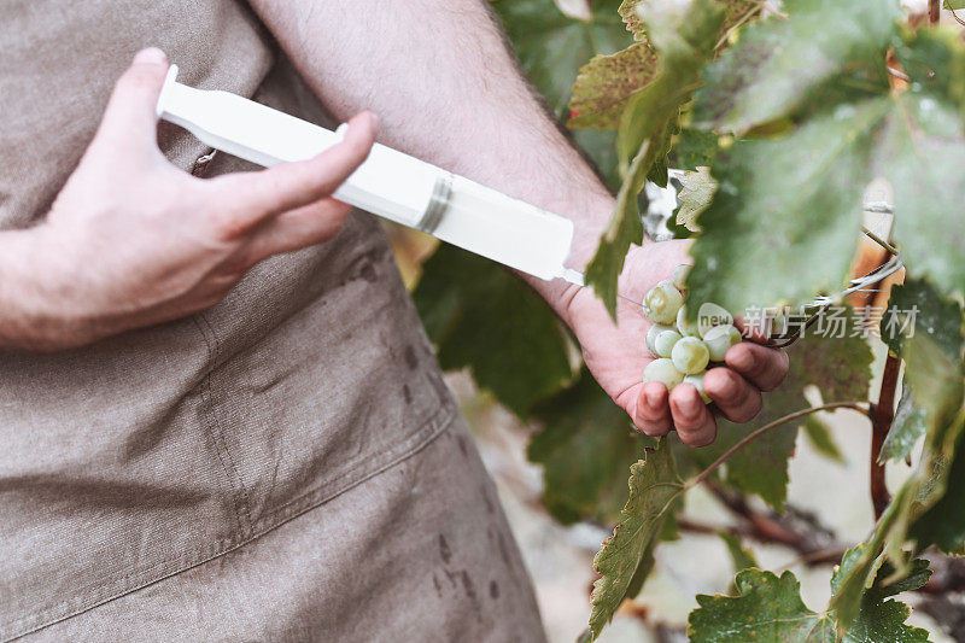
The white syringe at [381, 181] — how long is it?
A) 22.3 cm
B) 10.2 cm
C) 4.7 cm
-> A
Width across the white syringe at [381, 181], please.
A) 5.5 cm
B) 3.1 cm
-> B
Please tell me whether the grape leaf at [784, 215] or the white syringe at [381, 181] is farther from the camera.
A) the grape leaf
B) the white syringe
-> B
